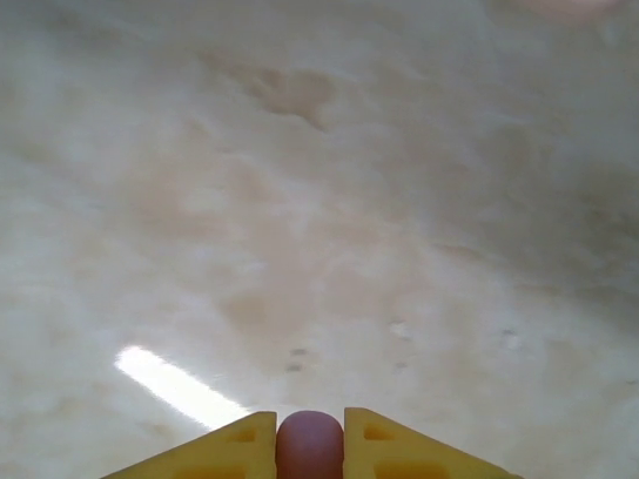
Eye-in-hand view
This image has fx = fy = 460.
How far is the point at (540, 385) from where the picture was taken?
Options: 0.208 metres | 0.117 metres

0.208 metres

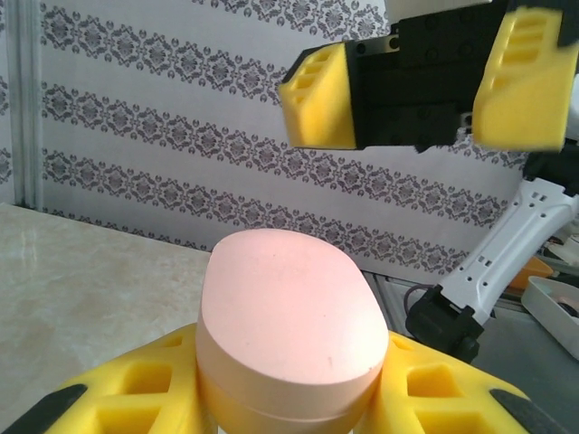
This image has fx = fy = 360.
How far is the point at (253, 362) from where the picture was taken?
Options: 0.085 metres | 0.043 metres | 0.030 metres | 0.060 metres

0.060 metres

